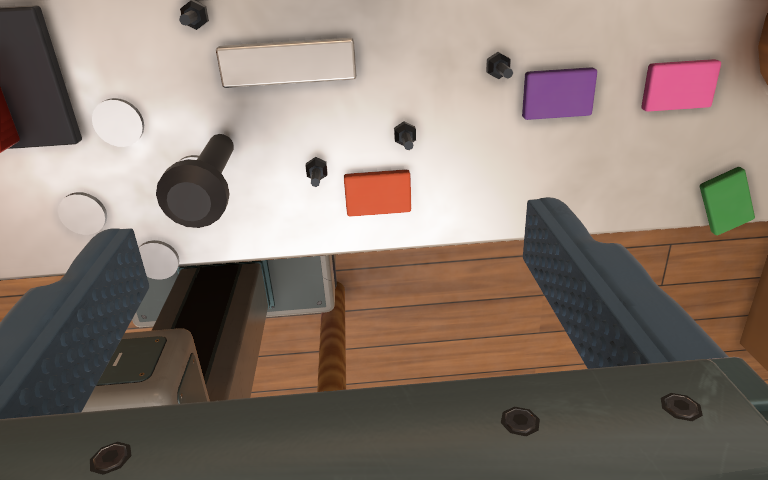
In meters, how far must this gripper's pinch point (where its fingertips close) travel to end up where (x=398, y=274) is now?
1.311

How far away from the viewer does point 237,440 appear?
0.228ft

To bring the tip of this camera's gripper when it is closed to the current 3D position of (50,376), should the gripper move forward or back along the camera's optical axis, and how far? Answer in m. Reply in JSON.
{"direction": "back", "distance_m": 0.053}

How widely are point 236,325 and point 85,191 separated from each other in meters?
0.593

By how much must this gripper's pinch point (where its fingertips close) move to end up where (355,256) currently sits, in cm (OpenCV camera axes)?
(-5.9, 4.1, 127.3)

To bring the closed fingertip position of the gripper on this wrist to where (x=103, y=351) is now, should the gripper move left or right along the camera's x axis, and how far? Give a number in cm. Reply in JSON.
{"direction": "left", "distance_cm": 5.3}

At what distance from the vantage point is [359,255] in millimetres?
1435

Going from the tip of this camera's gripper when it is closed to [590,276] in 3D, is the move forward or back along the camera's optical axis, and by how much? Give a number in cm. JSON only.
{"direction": "back", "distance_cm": 4.0}

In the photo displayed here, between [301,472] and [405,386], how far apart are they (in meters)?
0.019

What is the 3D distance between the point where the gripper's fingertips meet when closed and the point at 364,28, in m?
0.216

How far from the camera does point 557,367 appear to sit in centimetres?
166.3

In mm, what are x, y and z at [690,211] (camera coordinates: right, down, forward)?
(226, -21, 413)

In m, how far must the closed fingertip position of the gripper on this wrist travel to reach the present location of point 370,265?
1.290

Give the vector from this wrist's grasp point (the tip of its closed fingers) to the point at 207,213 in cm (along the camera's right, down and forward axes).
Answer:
(-7.8, -1.5, 12.7)

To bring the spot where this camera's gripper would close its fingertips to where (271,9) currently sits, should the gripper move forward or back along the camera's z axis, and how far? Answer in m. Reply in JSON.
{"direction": "forward", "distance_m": 0.165}

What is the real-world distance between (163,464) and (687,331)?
91 millimetres

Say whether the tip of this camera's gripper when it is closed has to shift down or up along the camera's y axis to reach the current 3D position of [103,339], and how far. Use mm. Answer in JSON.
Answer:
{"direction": "down", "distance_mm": 22}

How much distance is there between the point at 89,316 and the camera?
12.7 cm

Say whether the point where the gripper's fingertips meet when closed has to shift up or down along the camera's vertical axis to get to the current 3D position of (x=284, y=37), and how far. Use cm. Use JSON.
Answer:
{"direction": "up", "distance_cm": 12.3}

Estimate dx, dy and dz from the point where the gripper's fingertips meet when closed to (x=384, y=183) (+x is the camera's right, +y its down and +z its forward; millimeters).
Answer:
(14, -39, 214)
